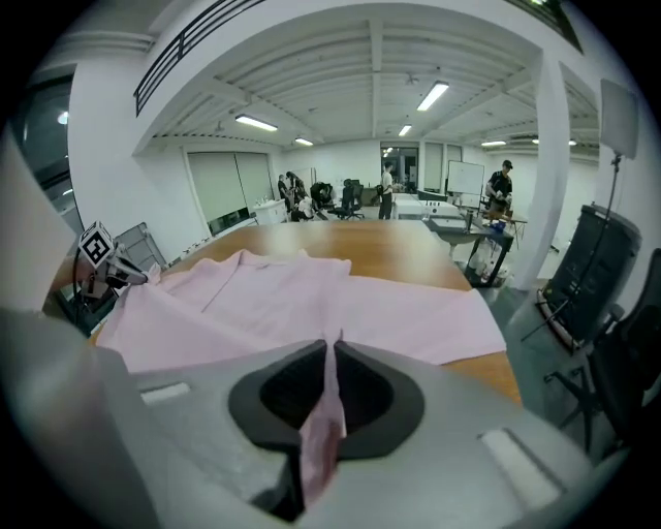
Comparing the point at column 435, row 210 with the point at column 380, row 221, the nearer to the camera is the point at column 380, row 221.
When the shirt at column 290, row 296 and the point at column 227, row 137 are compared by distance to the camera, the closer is the shirt at column 290, row 296.
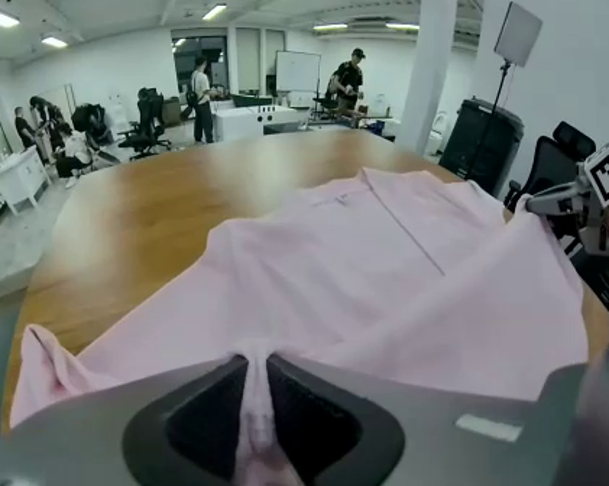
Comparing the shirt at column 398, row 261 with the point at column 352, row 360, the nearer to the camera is the point at column 352, row 360.
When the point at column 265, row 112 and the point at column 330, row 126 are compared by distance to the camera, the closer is the point at column 330, row 126.
